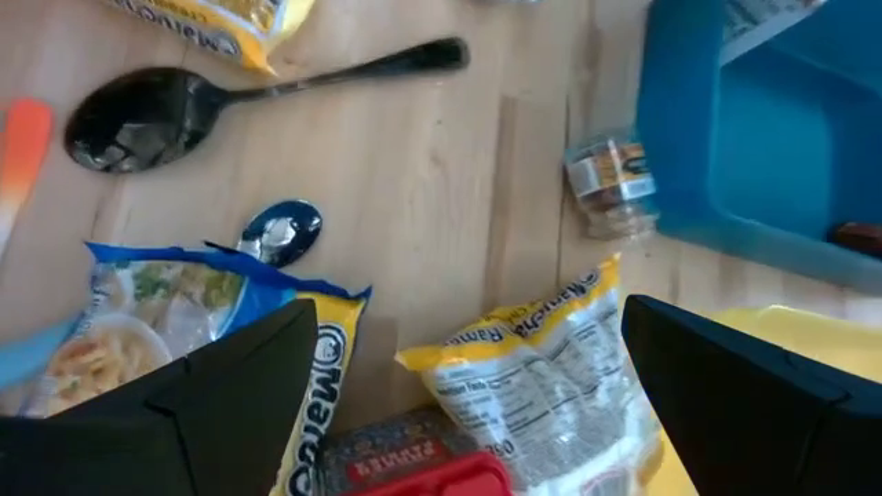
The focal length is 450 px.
Facing the lens head-on, would the small jar at (x=611, y=175) be off to your right or left?

Left.

If a detector's box for the yellow packet at (x=536, y=365) landed squarely on the black spoon at (x=207, y=102), is the box displaced to the right or left of where it belongs?

Left.

After swapping the small jar at (x=611, y=175) with the black spoon at (x=207, y=102), is the small jar at (x=611, y=175) on the left or right side of the black spoon at (x=207, y=102), as seen by the camera?

Left.

If the blue-and-yellow noodle packet at (x=179, y=305) were dragged vertically to the bottom of the photo, would the bottom-left quarter contain it?

Yes.

If this photo were rotated 90 degrees clockwise, would the yellow packet at (x=536, y=365) be above or below the blue-and-yellow noodle packet at (x=179, y=305)?

Below.

